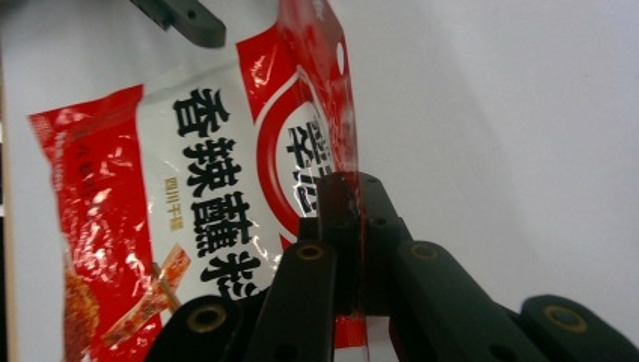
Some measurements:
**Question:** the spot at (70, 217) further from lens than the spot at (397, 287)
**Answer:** yes

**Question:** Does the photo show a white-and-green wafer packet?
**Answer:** no

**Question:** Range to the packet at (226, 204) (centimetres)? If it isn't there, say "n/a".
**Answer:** 15.2 centimetres

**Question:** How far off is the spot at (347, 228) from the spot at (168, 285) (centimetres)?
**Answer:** 10.3 centimetres

